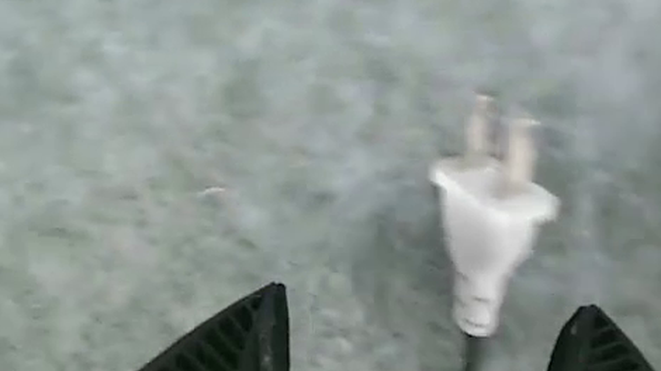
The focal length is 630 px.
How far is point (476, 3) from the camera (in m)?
0.125
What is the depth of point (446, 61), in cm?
12.9
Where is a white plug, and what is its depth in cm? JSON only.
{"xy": [495, 208], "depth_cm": 14.3}
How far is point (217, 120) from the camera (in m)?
0.135
